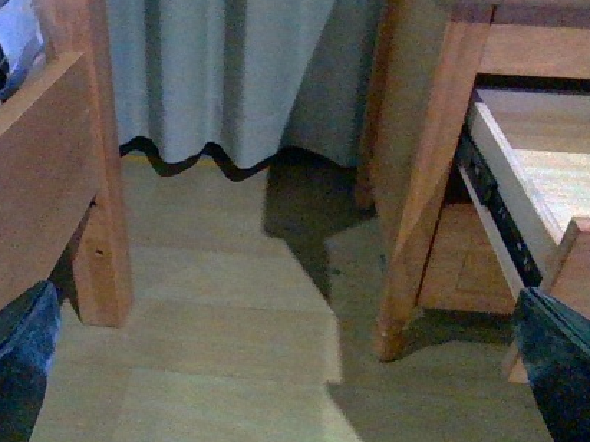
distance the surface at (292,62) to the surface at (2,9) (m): 0.626
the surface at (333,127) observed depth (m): 1.055
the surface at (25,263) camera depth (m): 0.435
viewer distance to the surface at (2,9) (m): 0.417
